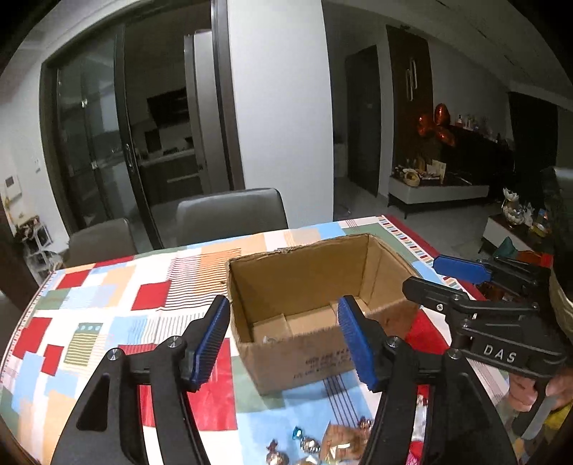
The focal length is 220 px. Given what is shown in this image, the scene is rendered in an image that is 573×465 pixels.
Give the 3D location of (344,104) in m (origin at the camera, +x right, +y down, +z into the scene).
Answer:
(0.973, -2.241, 2.941)

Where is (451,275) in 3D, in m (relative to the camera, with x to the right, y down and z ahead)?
(0.151, 0.029, 0.154)

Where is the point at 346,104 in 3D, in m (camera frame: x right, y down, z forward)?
(1.001, -2.228, 2.940)

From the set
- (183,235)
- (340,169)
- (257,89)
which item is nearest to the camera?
(183,235)

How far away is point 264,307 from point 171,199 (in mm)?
3375

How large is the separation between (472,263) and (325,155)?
1.357 m

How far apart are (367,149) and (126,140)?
2.882 metres

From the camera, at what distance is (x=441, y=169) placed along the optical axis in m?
2.043

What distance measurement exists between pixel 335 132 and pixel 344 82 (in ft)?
2.952

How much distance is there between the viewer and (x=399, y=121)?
197.8 centimetres

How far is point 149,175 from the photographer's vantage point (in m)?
2.859

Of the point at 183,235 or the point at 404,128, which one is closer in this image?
the point at 183,235

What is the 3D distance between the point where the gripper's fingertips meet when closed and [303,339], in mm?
85

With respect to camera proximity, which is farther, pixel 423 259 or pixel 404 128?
pixel 404 128

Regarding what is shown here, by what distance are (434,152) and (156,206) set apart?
4.138 metres

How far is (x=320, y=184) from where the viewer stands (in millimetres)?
1452

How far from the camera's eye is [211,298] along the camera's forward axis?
0.451 metres

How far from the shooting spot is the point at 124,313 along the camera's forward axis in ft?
1.334

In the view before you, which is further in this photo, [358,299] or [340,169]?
[340,169]

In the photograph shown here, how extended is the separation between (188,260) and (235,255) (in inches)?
5.36

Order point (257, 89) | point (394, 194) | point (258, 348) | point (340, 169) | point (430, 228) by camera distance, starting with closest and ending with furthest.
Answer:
point (258, 348)
point (257, 89)
point (430, 228)
point (394, 194)
point (340, 169)

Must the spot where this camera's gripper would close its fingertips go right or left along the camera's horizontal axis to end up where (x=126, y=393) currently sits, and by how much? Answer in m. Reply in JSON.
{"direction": "left", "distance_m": 0.051}

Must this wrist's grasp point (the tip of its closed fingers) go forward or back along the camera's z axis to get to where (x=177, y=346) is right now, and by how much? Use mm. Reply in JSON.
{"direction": "back", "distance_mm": 62}

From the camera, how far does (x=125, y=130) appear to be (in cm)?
103.5

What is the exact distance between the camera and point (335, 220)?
1823mm

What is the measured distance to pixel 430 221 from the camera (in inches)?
83.83

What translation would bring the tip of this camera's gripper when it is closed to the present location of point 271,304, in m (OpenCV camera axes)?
(-0.020, 0.069, 0.235)
